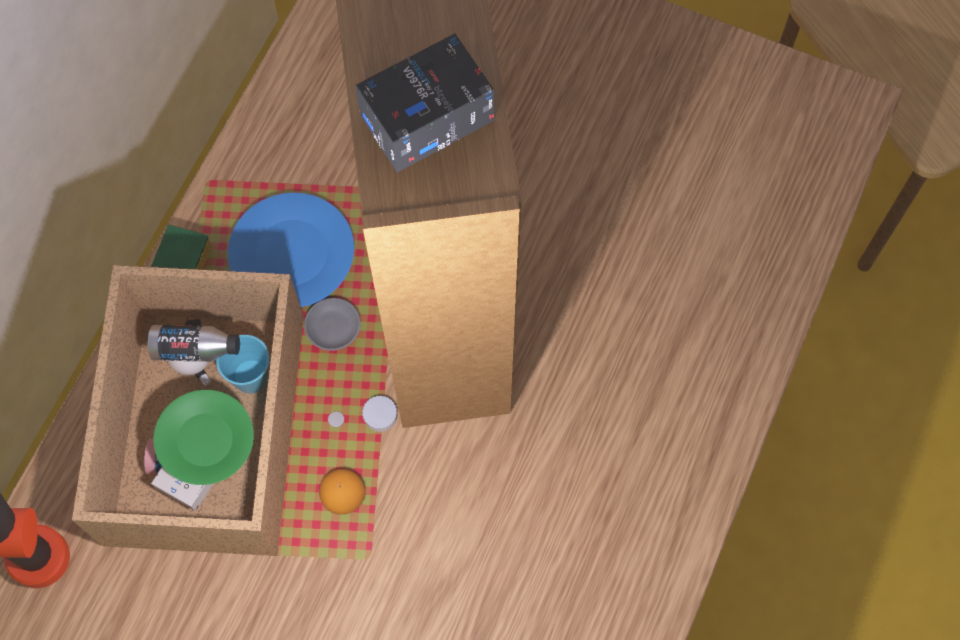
Does the plate seen at (x=203, y=437) have a width larger than 40 centimetres? Return a boolean. -> false
How much is the distance from the plate seen at (x=203, y=437) to the bottle seen at (x=190, y=343)? Answer in a sentence. -> The bottle seen at (x=190, y=343) lies at a distance from the plate seen at (x=203, y=437) of about 14 centimetres.
what's the real distance the cap seen at (x=380, y=413) to the cup seen at (x=246, y=365)
Answer in a sentence. -> Going straight from the cap seen at (x=380, y=413) to the cup seen at (x=246, y=365) covers 23 centimetres.
